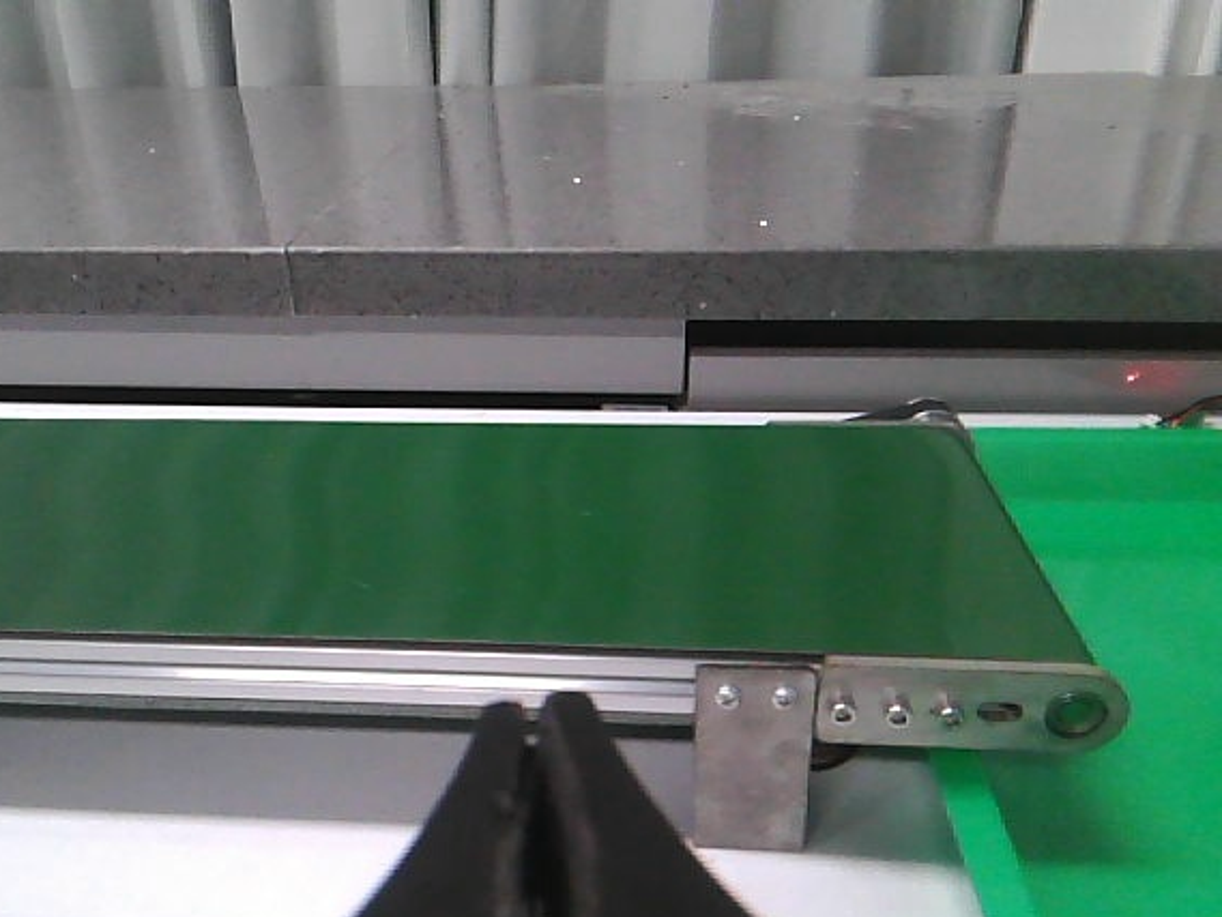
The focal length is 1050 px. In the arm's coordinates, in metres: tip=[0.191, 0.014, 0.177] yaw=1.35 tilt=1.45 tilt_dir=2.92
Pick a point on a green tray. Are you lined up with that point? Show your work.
Green tray: pixel (1089, 849)
Where the gripper would land if it went straight down: below the picture
Offset right in the picture ≈ 0.159 m
Offset up in the picture ≈ 0.149 m
Picture right, in the arm's axes = (cos(yaw), sin(yaw)) = (cos(1.35), sin(1.35)) = (0.219, 0.976)
Picture up, in the arm's axes = (-sin(yaw), cos(yaw)) = (-0.976, 0.219)
Move = offset right * picture right + offset up * picture up = 0.159 * (0.219, 0.976) + 0.149 * (-0.976, 0.219) = (-0.111, 0.188) m
Goal = tip + move = (0.191, 0.014) + (-0.111, 0.188) = (0.080, 0.202) m
Distance to move = sqrt((-0.111)^2 + 0.188^2) = 0.218 m
Lined up (within 0.02 m)? 0.218 >= 0.02, so no
